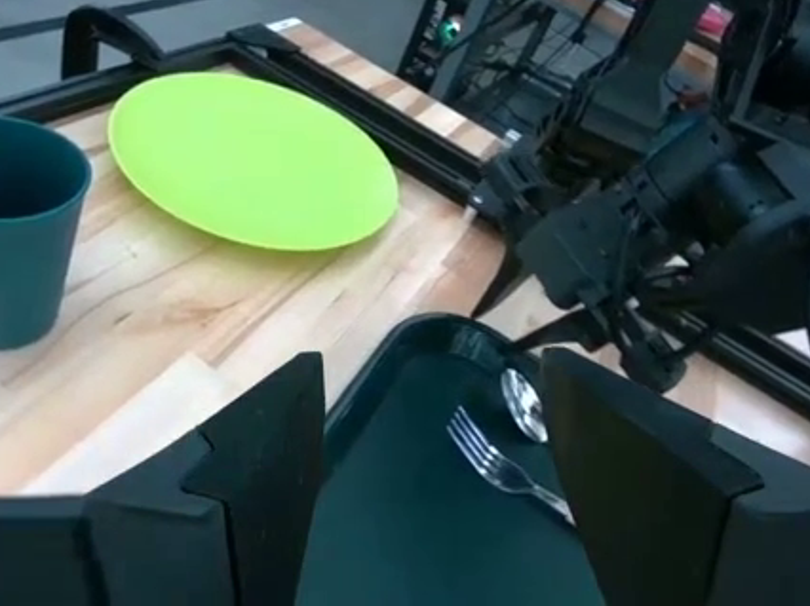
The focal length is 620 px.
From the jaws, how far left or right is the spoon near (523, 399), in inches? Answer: right 3.7 inches
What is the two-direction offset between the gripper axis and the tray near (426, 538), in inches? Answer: right 0.7 inches / down 8.1 inches
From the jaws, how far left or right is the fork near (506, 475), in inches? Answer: right 2.9 inches
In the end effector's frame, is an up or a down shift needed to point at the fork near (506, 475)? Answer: down
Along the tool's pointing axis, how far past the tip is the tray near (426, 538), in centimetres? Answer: 17.8 centimetres
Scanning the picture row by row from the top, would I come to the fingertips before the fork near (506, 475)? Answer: yes
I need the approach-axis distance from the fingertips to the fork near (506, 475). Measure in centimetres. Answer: 23.0 centimetres
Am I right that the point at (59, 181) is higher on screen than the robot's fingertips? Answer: yes
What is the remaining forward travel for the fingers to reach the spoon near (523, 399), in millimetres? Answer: 284 millimetres
